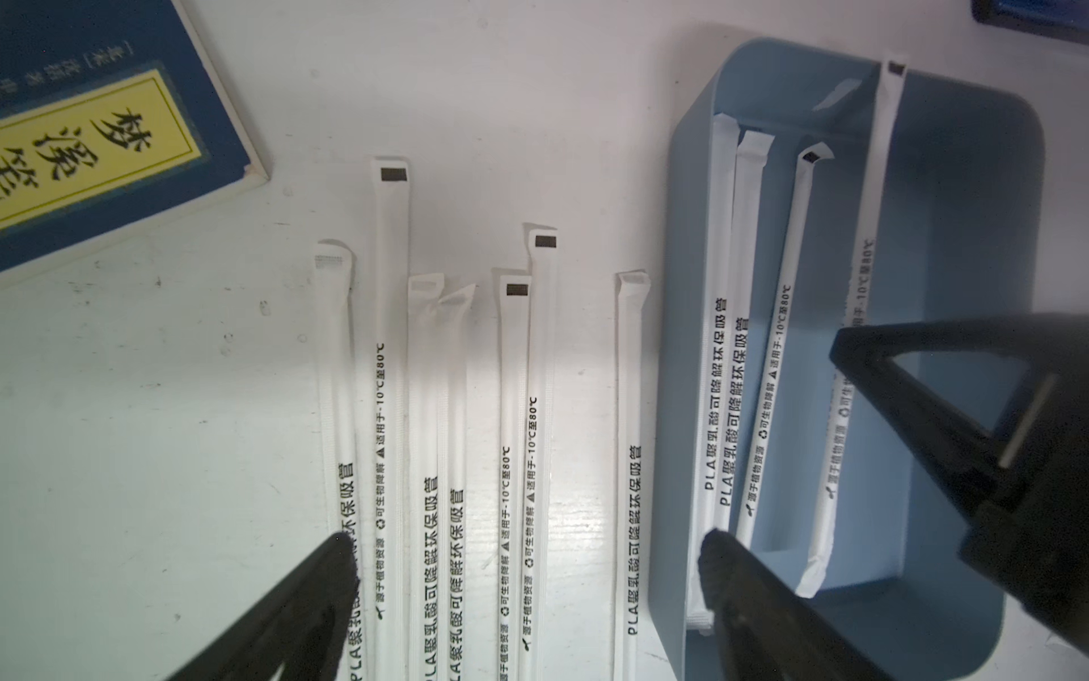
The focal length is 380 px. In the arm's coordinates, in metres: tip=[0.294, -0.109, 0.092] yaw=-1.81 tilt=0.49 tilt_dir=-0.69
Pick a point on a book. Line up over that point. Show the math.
Book: at (126, 145)
Going straight down, the gripper lands at: (499, 447)
Offset right in the picture ≈ -0.130 m
Offset up in the picture ≈ 0.112 m
Picture right, in the arm's axes = (cos(yaw), sin(yaw)) = (cos(-1.81), sin(-1.81)) = (-0.237, -0.972)
Picture up, in the arm's axes = (-sin(yaw), cos(yaw)) = (0.972, -0.237)
Move = offset right × picture right + offset up × picture up = -0.130 × (-0.237, -0.972) + 0.112 × (0.972, -0.237) = (0.140, 0.100) m
Target = tip + move = (0.294, -0.109) + (0.140, 0.100) = (0.434, -0.009) m
Length of the move = √(0.140² + 0.100²) = 0.172 m
Lined up before moving (within 0.02 m)? 0.172 ≥ 0.02, so no
